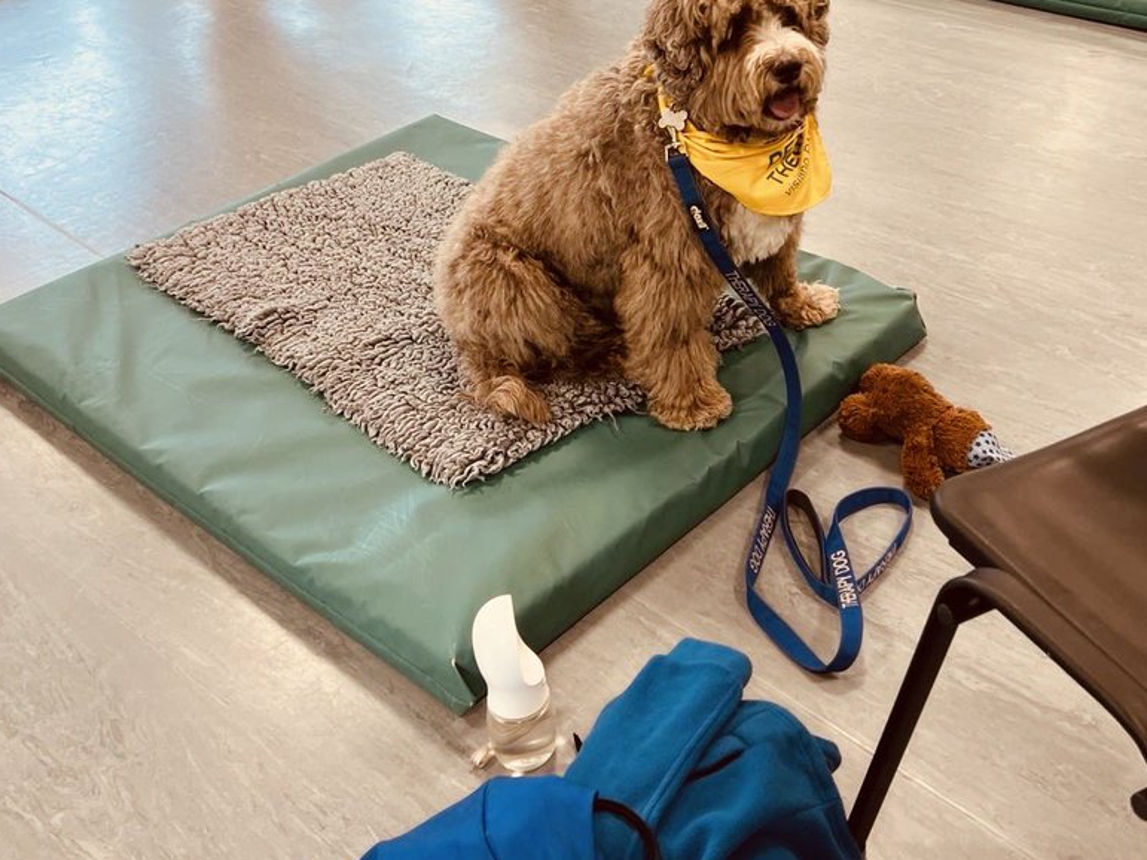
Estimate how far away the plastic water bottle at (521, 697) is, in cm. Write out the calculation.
Endpoints: (510, 597), (512, 776)
Physical size ≈ 21.5 cm
Size in pixels = √((512 - 510)² + (776 - 597)²) = 179 px
Focal length ≈ 1260 px
Depth = focal length · physical size / size in pixels = 1260 · 21.5 / 179 = 151.3 cm
